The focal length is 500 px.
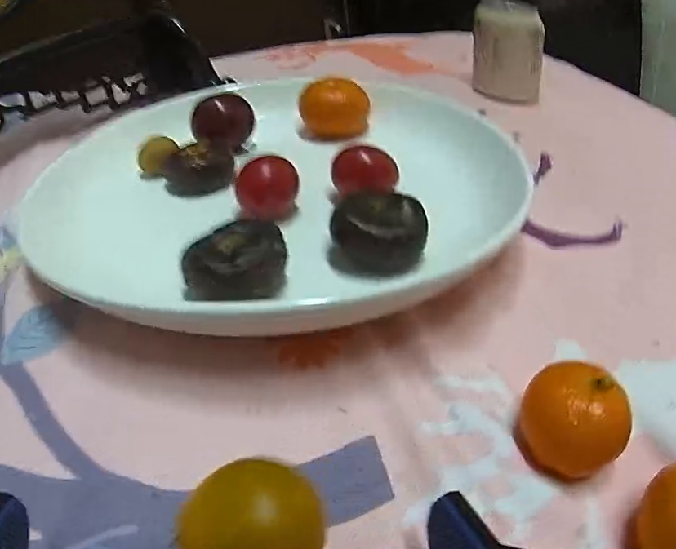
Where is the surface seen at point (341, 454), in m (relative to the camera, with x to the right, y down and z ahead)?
(0.002, 0.055, 0.148)

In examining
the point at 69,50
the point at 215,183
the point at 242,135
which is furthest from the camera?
the point at 69,50

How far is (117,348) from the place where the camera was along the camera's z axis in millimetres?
181

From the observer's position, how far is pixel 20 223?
0.200 meters

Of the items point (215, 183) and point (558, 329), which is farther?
point (215, 183)

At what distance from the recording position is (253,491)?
0.340 ft

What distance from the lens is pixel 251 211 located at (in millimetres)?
230

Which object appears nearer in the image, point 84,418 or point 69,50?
point 84,418

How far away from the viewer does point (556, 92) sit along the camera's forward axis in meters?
0.454

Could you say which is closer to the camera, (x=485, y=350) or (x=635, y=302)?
(x=485, y=350)

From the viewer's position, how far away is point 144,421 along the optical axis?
155 millimetres

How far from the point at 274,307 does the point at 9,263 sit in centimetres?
17.8

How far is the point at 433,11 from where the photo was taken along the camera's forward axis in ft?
7.393

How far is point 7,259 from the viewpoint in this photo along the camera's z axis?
0.765ft

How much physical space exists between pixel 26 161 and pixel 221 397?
305mm

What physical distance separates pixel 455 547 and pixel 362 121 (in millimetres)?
268

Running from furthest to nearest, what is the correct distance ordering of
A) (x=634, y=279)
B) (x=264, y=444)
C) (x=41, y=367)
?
1. (x=634, y=279)
2. (x=41, y=367)
3. (x=264, y=444)

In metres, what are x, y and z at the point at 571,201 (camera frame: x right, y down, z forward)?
(0.142, -0.047, 0.278)

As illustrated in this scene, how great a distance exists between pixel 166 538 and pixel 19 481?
0.058 meters

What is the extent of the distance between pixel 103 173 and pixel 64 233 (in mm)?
68

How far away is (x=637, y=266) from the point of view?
0.762 ft

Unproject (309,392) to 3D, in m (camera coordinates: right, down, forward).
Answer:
(-0.009, 0.040, 0.167)

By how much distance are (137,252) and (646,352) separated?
0.777 ft
